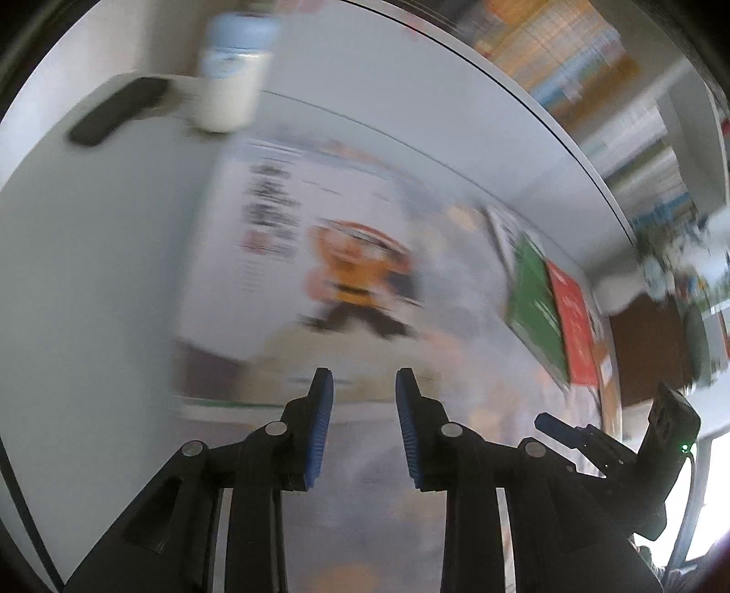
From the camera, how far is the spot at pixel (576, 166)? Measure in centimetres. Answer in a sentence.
The camera sees the spot at pixel (576, 166) at a depth of 33.1 cm.

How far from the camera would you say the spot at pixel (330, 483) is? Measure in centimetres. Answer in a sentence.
The range from the camera to the spot at pixel (330, 483) is 15.1 cm.

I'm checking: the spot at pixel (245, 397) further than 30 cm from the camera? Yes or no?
no

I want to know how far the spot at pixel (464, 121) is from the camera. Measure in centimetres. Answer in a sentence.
Looking through the camera, the spot at pixel (464, 121) is about 31.9 cm away.

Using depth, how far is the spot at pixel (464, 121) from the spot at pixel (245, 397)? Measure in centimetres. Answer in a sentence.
Measured in 3D, the distance from the spot at pixel (464, 121) to the spot at pixel (245, 397) is 41.9 cm.

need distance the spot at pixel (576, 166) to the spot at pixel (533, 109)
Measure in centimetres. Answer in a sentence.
From the spot at pixel (576, 166) to the spot at pixel (533, 109) it is 14.5 cm.

